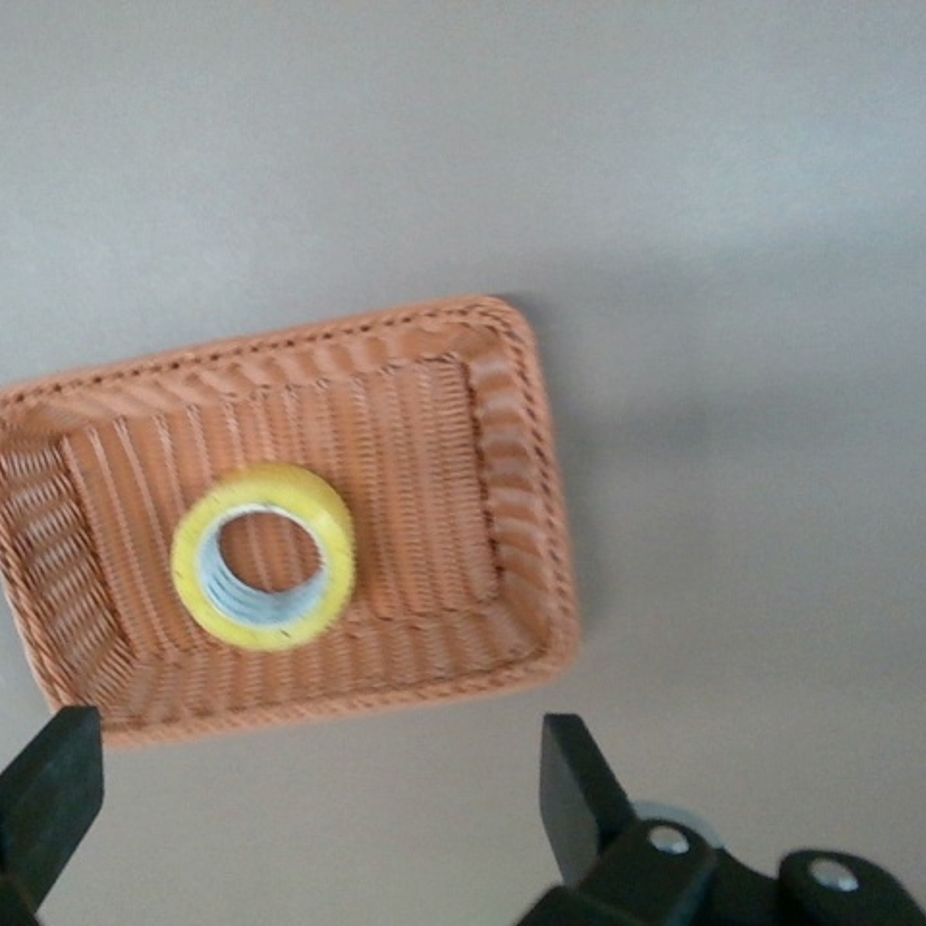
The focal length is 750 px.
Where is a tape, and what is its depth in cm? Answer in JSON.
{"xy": [190, 560], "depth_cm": 46.3}
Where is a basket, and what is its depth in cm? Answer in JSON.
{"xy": [519, 483], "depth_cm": 46.1}
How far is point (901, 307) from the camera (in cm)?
46.8
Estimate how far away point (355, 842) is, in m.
0.573
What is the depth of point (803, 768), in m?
0.547
